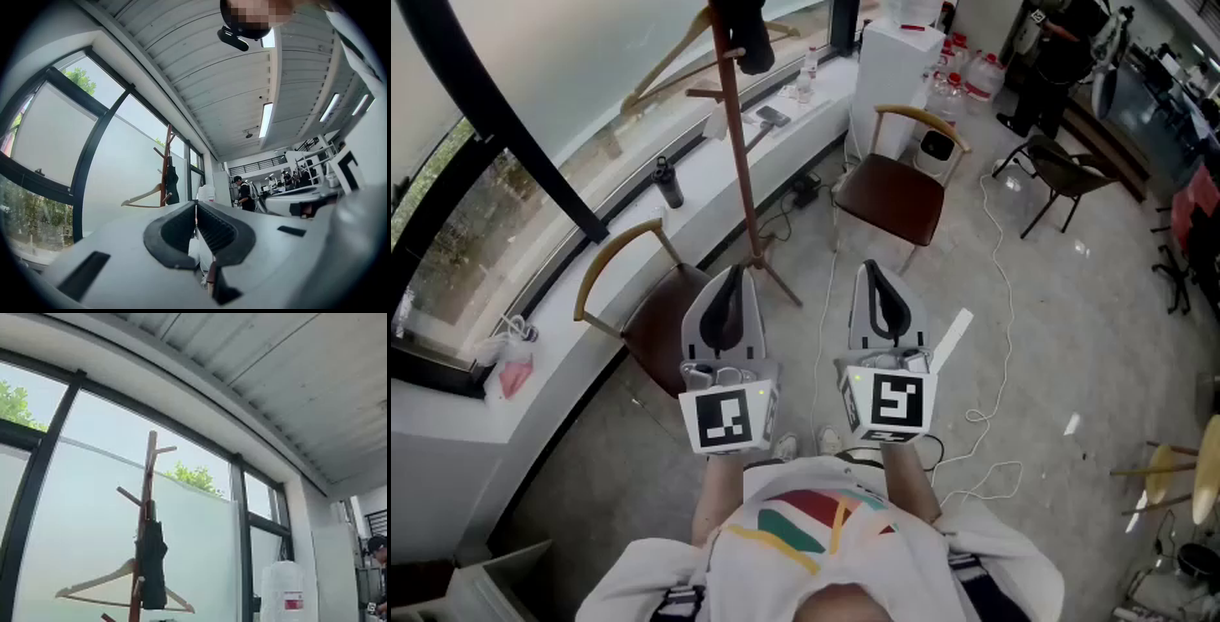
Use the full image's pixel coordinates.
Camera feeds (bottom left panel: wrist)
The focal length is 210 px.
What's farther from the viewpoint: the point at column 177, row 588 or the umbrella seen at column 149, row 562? point at column 177, row 588
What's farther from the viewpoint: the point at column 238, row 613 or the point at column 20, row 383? point at column 238, row 613
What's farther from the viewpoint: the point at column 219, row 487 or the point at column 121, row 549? point at column 219, row 487
